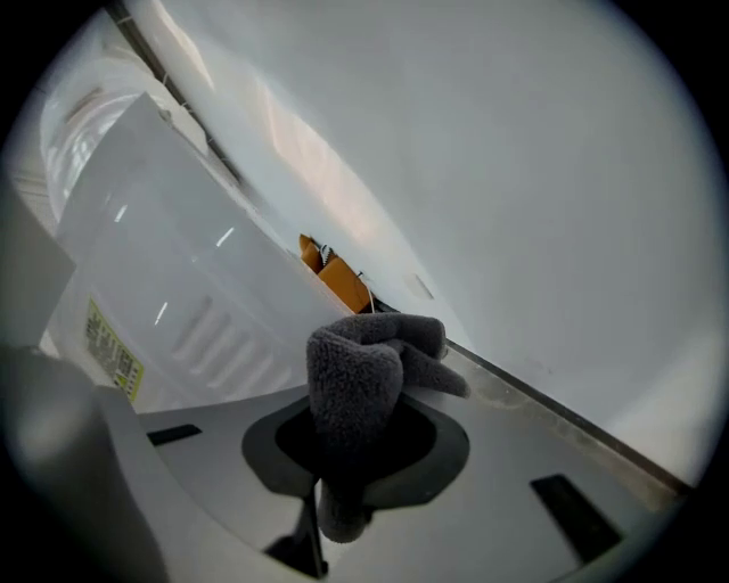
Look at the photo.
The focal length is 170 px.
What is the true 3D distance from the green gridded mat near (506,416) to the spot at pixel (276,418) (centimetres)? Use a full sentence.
I don't see any green gridded mat in this image.

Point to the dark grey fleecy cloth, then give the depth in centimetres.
(362,375), 6.7 cm

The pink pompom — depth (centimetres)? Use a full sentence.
This image doesn't seem to have a pink pompom in it.

